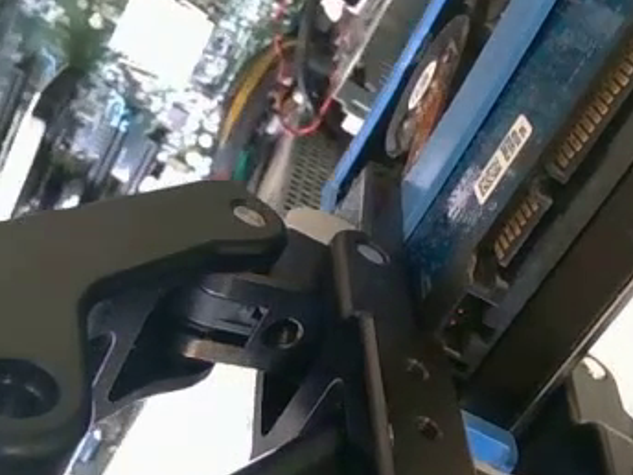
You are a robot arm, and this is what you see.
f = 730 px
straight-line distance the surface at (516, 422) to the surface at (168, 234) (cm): 6.1
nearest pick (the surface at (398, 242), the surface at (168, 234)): surface at (168, 234)
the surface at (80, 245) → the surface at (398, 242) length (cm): 6.0
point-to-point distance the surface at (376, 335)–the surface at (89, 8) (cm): 39.8
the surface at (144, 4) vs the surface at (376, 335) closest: surface at (376, 335)
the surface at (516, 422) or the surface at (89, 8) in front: surface at (516, 422)
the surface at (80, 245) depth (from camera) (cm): 9.1
